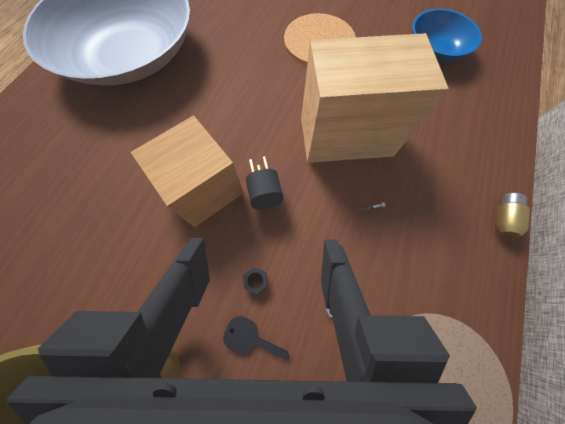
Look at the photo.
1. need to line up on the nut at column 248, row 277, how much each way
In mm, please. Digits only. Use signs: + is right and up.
-20, -59
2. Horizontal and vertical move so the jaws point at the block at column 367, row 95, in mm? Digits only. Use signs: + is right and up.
68, 80
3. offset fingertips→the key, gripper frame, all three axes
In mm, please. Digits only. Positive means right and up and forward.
-18, -96, 30
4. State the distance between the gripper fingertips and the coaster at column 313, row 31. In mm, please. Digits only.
319
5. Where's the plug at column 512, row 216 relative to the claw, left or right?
right
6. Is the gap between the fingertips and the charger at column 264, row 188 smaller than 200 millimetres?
yes
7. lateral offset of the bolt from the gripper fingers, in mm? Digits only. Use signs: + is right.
101
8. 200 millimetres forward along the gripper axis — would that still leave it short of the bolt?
no
